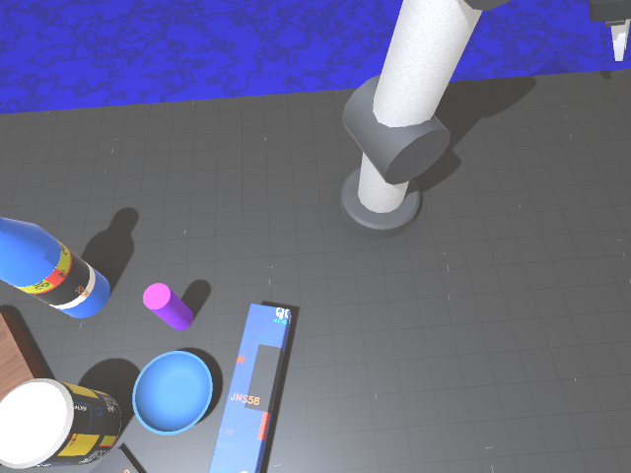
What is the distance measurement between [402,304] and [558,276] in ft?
0.656

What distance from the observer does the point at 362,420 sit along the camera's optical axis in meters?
0.481

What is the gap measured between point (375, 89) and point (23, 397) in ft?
1.419

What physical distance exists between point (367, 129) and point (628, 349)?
39.8cm

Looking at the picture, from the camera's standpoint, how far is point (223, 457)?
1.428ft

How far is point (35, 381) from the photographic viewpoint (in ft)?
1.312

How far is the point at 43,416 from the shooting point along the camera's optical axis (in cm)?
38.7

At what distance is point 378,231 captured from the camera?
553 mm

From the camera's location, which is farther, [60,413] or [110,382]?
[110,382]

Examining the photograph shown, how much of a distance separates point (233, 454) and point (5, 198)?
1.572 ft

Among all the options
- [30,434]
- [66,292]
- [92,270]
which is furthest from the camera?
[92,270]

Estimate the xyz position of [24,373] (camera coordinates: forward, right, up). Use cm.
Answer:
(50.8, -33.6, -15.9)

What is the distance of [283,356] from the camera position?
509mm

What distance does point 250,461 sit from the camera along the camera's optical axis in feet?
1.422

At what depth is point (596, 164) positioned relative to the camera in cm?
62.0

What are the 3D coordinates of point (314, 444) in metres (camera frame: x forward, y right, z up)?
(0.472, -0.002, -0.224)

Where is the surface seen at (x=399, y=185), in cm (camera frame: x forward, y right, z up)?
(50.3, 9.6, 5.8)

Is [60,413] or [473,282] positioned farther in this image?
[473,282]

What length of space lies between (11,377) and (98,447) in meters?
0.153

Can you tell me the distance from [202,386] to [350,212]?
27.0 centimetres

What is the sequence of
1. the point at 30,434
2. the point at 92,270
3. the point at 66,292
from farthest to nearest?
the point at 92,270 → the point at 66,292 → the point at 30,434

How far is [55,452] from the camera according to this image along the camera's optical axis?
37.9cm
